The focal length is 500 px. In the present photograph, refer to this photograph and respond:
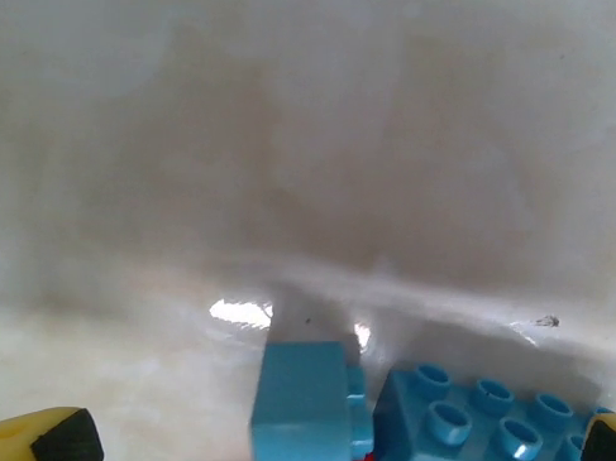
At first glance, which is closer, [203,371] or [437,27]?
[437,27]

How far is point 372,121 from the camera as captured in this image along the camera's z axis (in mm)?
108

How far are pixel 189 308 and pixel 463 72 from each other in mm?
82

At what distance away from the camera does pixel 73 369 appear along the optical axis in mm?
125

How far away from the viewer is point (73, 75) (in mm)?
106

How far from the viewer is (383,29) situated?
10.3 centimetres

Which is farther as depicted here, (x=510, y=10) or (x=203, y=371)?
(x=203, y=371)

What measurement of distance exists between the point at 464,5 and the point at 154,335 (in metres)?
0.101

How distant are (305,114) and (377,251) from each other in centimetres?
3.5

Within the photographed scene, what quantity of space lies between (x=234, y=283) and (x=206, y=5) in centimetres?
6.0

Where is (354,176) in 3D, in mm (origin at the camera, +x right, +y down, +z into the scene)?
(10, -12, 111)

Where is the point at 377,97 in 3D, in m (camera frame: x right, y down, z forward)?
(0.015, -0.028, 0.106)

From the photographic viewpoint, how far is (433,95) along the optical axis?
106 mm

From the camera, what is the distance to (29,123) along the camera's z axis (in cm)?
10.9

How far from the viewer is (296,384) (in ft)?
0.342

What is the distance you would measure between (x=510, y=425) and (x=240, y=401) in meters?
0.065

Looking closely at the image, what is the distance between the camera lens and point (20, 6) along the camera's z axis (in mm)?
103

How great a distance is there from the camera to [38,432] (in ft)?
0.261

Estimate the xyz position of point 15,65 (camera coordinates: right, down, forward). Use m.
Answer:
(-0.060, -0.034, 0.106)

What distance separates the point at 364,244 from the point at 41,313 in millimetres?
79
